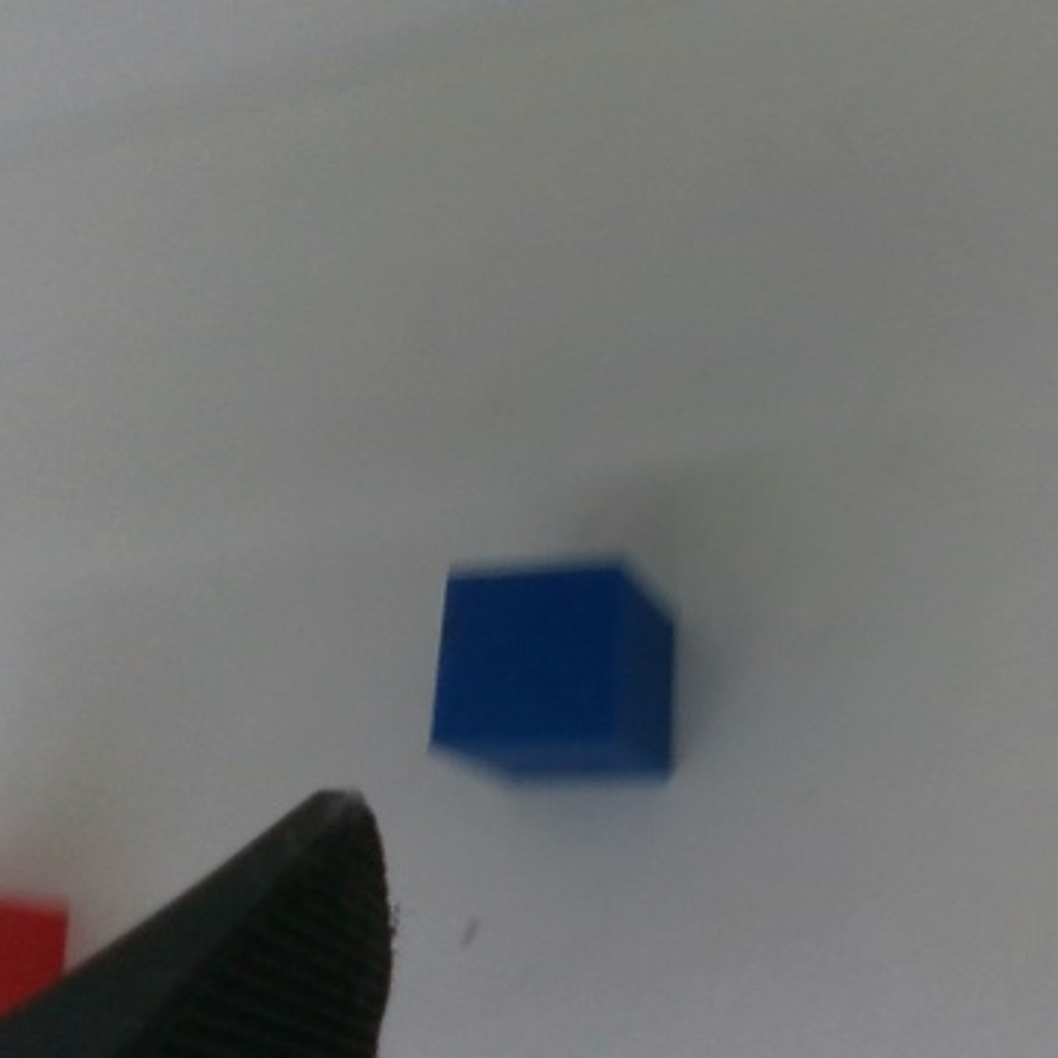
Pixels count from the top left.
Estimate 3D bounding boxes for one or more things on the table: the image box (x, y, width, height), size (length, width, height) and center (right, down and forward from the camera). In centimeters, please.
- blue cube: [432, 561, 241, 218], [5.3, 5.0, 4.8], [1.1, 4.3, 36.4] cm

